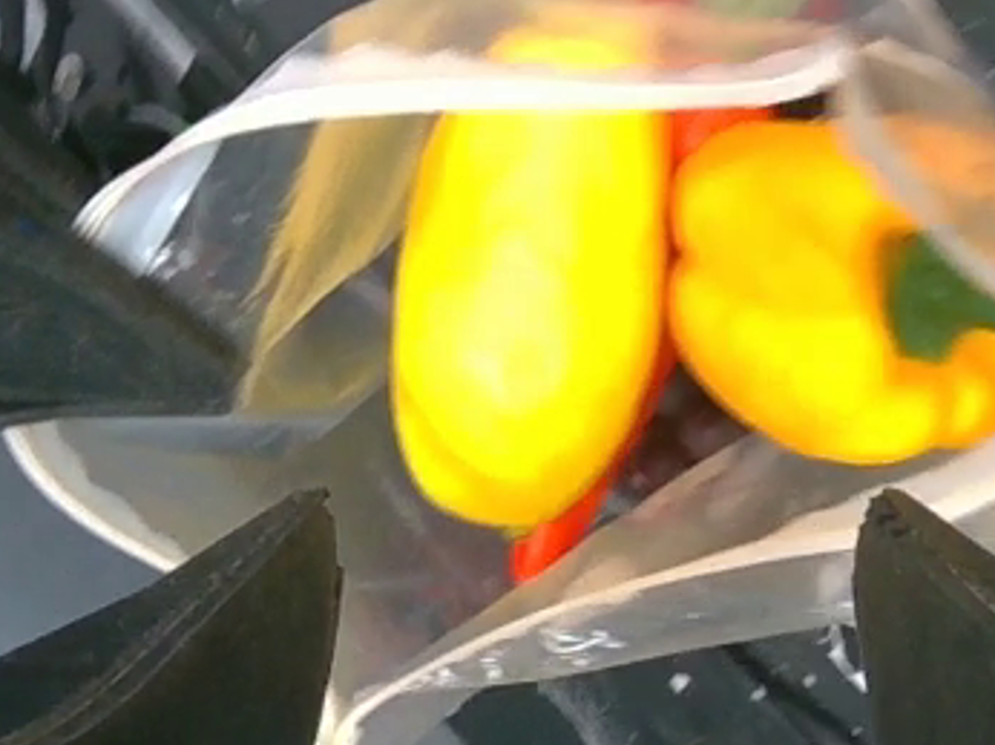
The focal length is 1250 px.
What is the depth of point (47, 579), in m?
0.611
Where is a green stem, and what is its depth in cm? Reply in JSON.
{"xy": [941, 309], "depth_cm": 23.7}
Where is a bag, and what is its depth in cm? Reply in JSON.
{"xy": [737, 87], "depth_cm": 16.5}
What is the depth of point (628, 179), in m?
0.269
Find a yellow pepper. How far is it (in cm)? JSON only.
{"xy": [846, 340], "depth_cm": 24.1}
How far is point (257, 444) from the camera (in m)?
0.259
